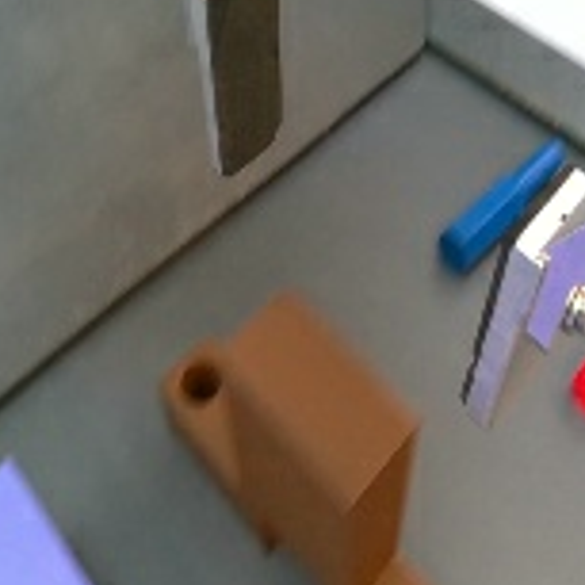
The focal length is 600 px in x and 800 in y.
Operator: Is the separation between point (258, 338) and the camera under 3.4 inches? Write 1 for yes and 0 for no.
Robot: 0
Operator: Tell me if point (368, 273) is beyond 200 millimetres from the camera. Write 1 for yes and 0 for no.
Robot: 1
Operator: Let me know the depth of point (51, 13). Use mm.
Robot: Roughly 323 millimetres from the viewpoint.
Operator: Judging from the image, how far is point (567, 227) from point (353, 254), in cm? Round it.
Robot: I get 25 centimetres.
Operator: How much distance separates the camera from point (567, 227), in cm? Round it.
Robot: I'd say 10 centimetres.
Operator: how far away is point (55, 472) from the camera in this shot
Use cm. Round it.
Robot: Roughly 29 centimetres from the viewpoint.
